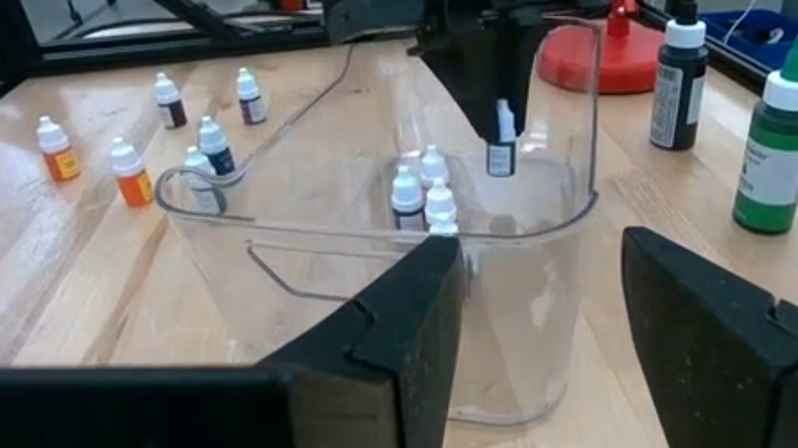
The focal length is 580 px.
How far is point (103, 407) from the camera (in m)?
0.035
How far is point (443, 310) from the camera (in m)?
0.079
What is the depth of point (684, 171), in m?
0.420
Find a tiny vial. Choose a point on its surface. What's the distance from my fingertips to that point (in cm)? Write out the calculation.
Where the fingertips would meet: at (541, 248), depth ≈ 10.9 cm
Tiny vial: at (60, 156), depth ≈ 43.6 cm
Ahead = object depth − fingertip depth = 43.6 − 10.9 = 32.7 cm
Right of the fingertips ≈ -33.4 cm
Down from the fingertips ≈ -1.3 cm
Straight-line distance = √(ahead² + right² + down²) = √(32.7² + (-33.4)² + (-1.3)²) = 46.8 cm
